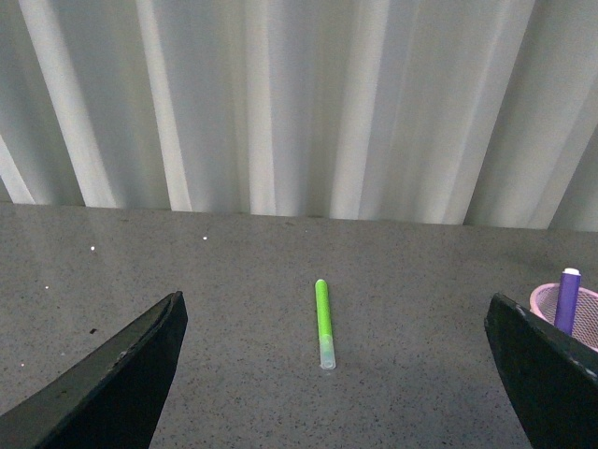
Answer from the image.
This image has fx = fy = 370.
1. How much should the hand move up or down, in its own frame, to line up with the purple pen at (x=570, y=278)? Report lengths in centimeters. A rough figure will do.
16 down
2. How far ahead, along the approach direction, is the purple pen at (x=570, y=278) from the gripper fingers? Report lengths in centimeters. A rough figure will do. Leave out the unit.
22
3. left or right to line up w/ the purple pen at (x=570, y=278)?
right
